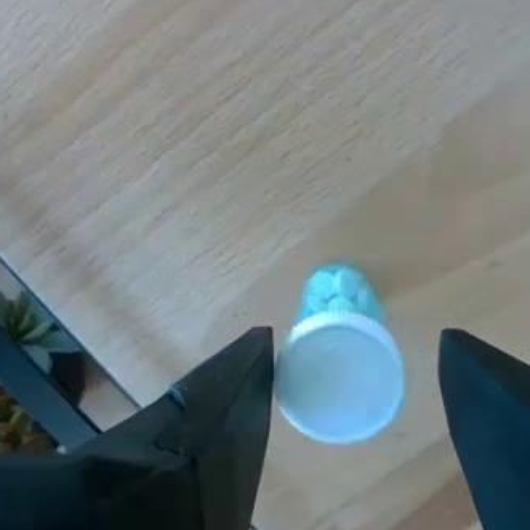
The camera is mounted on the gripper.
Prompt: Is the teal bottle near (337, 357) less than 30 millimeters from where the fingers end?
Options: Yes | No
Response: Yes

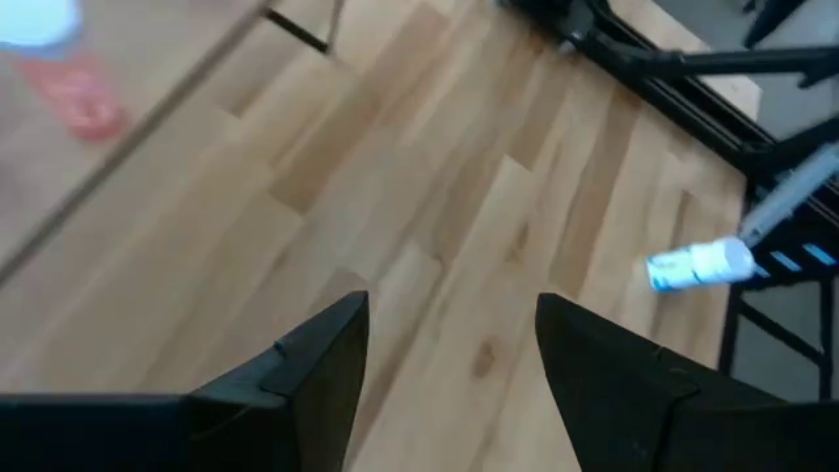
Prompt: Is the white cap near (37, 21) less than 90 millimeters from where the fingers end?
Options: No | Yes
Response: No

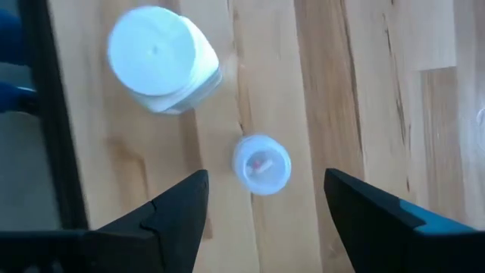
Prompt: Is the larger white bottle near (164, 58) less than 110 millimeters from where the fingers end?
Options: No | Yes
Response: Yes

